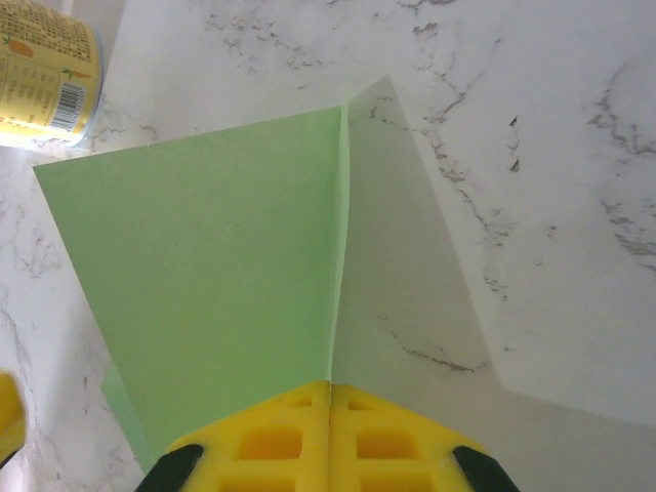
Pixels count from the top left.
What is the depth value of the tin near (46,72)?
The tin near (46,72) sits about 20.8 centimetres away.
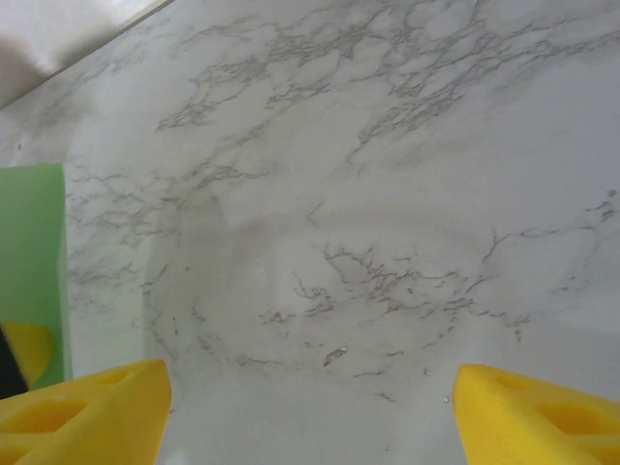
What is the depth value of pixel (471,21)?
Pixel (471,21) sits about 24.2 centimetres away.
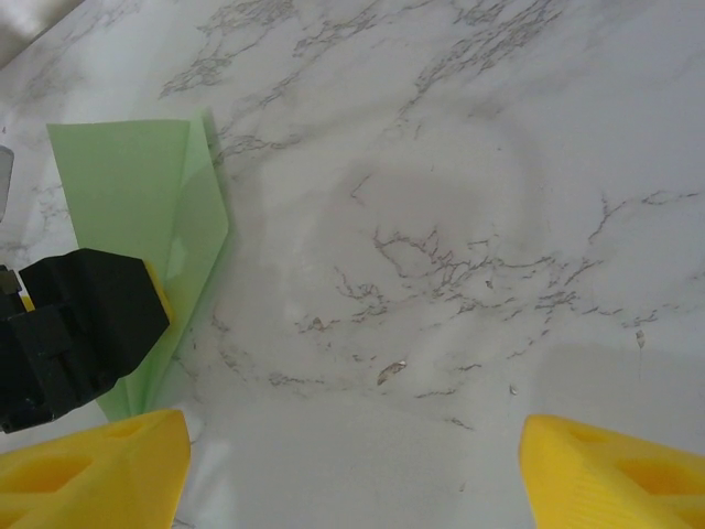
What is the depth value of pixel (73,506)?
Pixel (73,506) sits about 5.8 centimetres away.
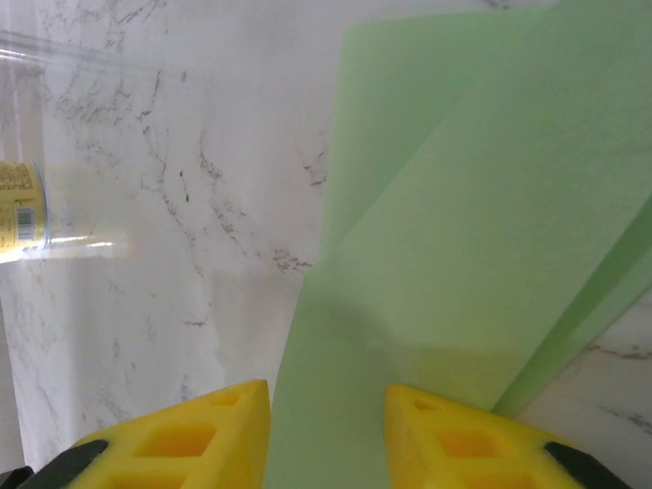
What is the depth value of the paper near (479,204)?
The paper near (479,204) sits about 7.3 centimetres away.
